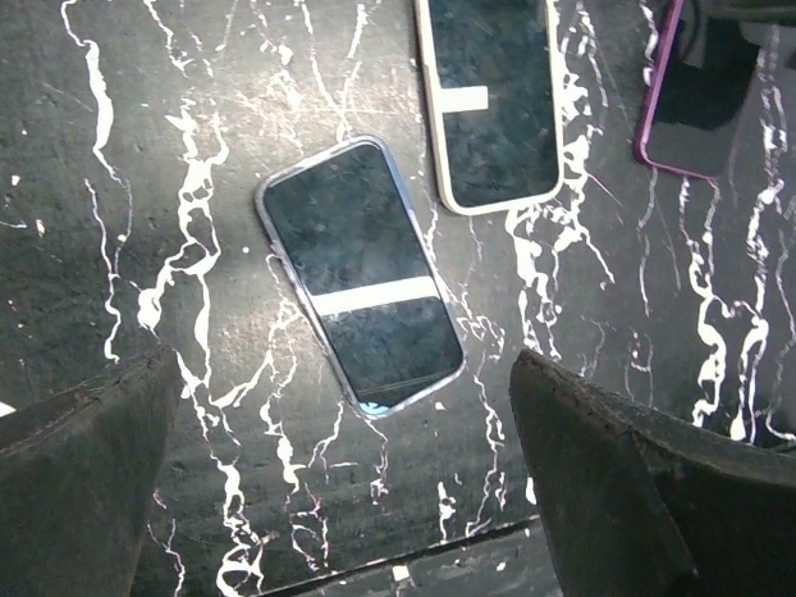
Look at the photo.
For alignment with the purple-rimmed phone, the direction of travel is right.
For the fingertips to be even with the purple-rimmed phone, the arm must advance 0.248 m.
